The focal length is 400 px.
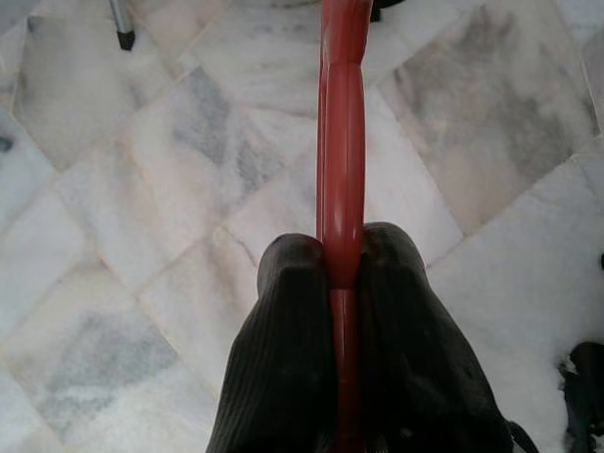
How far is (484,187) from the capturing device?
65.6cm

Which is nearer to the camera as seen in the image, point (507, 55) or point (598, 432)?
point (598, 432)

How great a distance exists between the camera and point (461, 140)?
67.1 centimetres

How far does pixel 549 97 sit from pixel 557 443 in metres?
0.56

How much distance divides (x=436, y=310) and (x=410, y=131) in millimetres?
663

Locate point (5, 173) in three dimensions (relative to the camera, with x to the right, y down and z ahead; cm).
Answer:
(-56.8, -10.2, 76.3)

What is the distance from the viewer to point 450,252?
64.7cm

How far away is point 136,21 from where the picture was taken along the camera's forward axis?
2.547 ft

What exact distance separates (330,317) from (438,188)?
2.109ft

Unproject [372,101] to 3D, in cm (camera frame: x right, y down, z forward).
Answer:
(12.5, -22.1, 69.6)

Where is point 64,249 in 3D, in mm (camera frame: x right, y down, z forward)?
(-434, 42, 725)

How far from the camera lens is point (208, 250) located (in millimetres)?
695

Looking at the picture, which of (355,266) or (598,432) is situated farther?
(598,432)

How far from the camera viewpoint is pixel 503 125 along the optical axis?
0.67 metres

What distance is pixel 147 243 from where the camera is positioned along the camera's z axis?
70.8 centimetres

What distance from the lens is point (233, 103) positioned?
723 mm

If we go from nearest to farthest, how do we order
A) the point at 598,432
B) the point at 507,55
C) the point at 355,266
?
the point at 355,266 → the point at 598,432 → the point at 507,55

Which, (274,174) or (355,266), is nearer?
(355,266)

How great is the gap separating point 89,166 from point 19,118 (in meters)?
0.19

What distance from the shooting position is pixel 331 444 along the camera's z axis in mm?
60

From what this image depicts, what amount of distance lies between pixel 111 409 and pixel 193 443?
0.16 metres

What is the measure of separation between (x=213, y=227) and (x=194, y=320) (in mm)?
164

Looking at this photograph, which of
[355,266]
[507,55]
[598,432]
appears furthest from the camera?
[507,55]
